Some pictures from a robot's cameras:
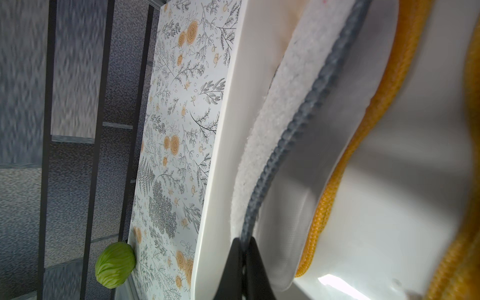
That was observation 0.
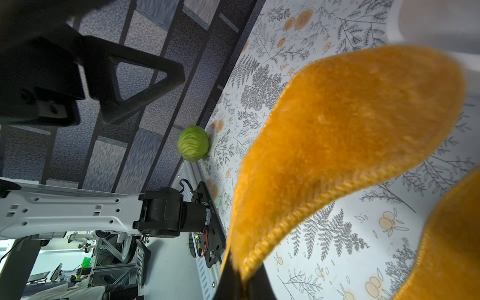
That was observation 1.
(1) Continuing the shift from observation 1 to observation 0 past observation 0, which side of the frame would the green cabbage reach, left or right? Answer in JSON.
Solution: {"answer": "left"}
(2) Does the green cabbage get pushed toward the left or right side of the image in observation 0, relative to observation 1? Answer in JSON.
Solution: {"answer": "left"}
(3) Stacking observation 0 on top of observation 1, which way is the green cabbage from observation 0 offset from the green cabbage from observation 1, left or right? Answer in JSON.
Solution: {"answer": "left"}
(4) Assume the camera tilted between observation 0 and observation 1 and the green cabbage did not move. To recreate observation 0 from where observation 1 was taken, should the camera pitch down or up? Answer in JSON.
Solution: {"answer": "up"}
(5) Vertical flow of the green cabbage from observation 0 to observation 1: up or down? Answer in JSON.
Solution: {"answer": "up"}
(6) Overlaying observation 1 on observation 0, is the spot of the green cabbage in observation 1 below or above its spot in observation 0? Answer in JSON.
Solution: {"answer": "above"}
